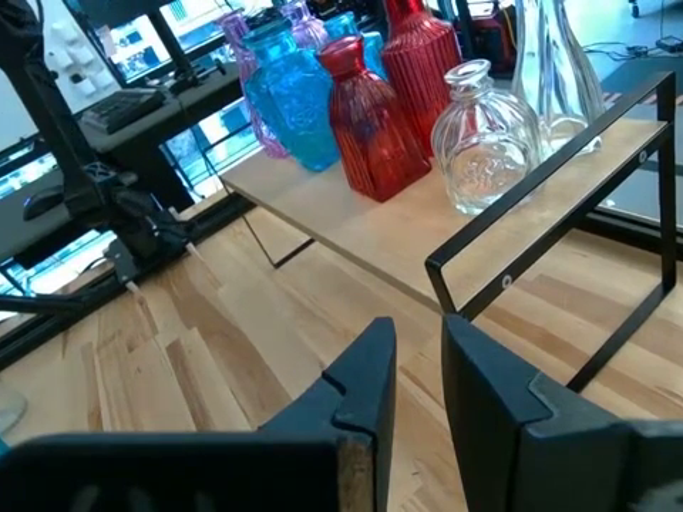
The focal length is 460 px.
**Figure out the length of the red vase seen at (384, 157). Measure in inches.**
Roughly 4.4 inches

